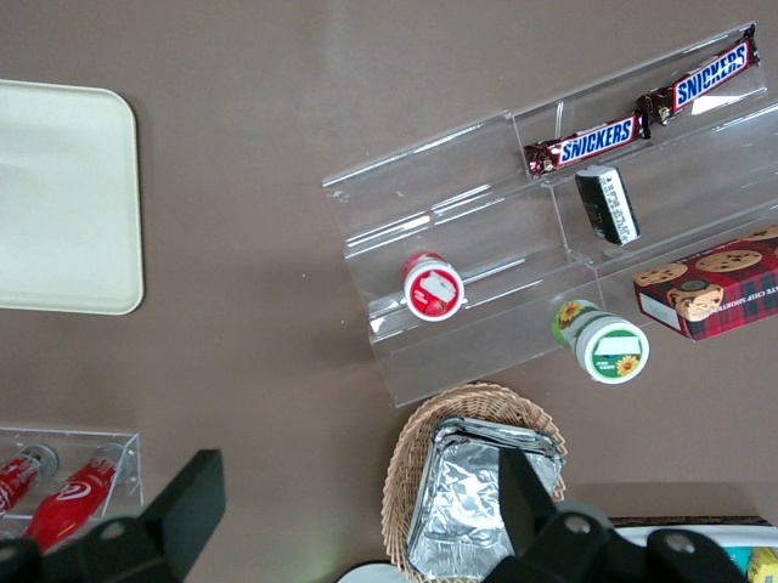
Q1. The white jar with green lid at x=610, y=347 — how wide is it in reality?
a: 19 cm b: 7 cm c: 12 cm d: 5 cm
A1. d

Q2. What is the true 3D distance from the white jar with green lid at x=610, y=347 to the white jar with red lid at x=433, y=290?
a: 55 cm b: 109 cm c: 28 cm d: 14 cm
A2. d

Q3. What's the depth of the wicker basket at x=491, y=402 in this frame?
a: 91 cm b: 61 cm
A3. b

